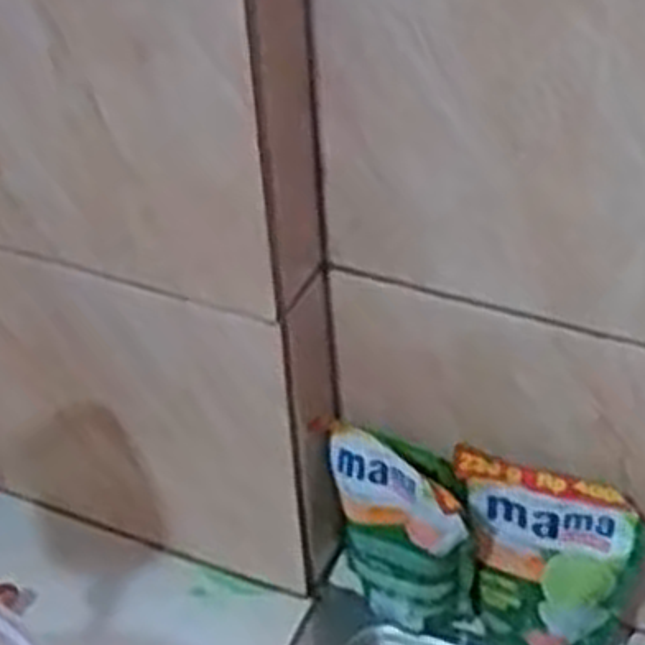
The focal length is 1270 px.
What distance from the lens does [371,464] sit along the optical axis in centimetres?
79.6

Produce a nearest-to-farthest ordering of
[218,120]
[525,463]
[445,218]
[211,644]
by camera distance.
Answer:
1. [218,120]
2. [445,218]
3. [525,463]
4. [211,644]

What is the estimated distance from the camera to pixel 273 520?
86.6cm

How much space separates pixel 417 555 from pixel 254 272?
232 mm

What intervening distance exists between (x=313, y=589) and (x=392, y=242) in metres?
0.284

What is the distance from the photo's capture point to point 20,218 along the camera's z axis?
2.493ft

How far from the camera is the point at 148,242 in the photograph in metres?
0.719

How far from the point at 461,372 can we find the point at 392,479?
8.3 cm

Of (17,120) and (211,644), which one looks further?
(211,644)

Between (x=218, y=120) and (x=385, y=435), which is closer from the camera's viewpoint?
(x=218, y=120)

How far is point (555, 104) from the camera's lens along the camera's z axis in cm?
61.8

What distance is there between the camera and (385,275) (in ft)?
2.402

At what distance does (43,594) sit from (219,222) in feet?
1.200

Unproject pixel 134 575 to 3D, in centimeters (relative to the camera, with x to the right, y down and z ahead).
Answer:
(-13.1, 17.5, 89.4)

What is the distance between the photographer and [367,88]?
0.661m

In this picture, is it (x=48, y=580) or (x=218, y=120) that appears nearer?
(x=218, y=120)

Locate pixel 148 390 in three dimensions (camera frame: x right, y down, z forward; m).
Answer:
(-0.112, 0.044, 0.825)

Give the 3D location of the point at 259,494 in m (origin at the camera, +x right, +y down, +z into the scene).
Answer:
(-0.042, 0.114, 0.855)

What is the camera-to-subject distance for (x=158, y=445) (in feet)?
2.866

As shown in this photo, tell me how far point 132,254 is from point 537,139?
0.243 metres

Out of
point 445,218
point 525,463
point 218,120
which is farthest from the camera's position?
point 525,463

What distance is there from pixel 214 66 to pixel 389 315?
0.699ft

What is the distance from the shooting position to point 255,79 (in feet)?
2.051
